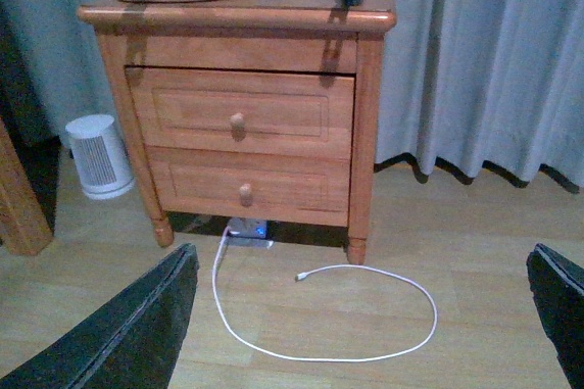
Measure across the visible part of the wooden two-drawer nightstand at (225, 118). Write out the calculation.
Physical size ≈ 44.5 cm
Edges: (118, 116), (375, 122)
Size in pixels = √((375 − 118)² + (122 − 116)²) = 257 px
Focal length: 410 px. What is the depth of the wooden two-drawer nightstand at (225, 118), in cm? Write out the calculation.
Depth = focal length × physical size / size in pixels = 410 × 44.5 / 257 = 71.0 cm
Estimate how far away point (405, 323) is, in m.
0.752
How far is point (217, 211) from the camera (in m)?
0.780
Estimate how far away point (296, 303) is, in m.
0.783
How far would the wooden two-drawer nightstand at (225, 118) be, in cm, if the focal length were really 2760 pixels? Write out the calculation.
Depth = focal length × physical size / size in pixels = 2760 × 44.5 / 257 = 477.9 cm
